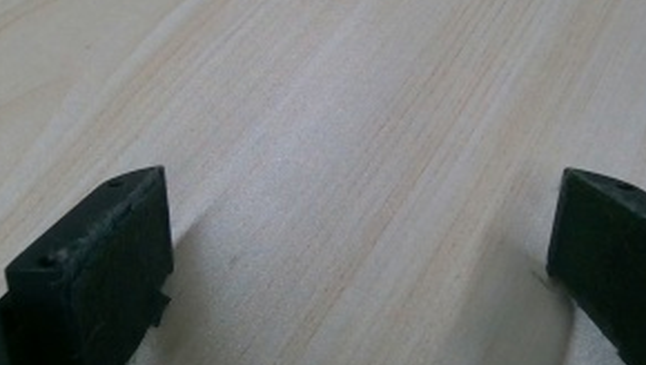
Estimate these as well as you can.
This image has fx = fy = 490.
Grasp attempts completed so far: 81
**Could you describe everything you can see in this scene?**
A pale surface with a streaky wood grain fills the view, with the grain running diagonally. Two dark gripper fingers reach in from the lower left and right edges, casting soft shadows on the surface. Nothing is sitting between them.

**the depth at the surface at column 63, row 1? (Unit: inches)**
About 5.4 inches

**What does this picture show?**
It shows a robot gripper's two dark fingers held open over a bare, light wood-grain surface.

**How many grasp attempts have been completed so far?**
81 grasp attempts have been completed so far.

